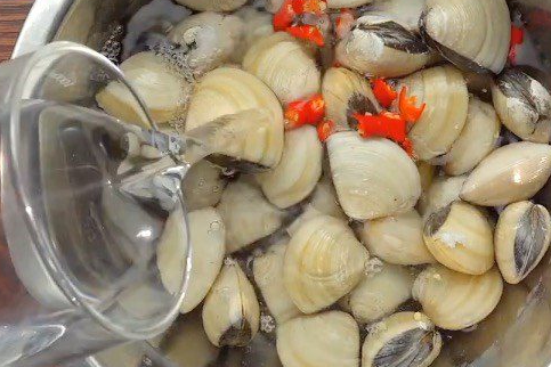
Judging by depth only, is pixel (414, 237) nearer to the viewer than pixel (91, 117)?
no

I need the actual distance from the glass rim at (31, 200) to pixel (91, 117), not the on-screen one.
49 millimetres

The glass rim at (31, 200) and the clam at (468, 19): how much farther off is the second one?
93 millimetres

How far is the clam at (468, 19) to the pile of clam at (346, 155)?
71 millimetres

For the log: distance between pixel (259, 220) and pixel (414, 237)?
63 millimetres

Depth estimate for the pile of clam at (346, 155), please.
499 millimetres

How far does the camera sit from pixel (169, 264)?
454 millimetres

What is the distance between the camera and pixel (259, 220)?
515 millimetres

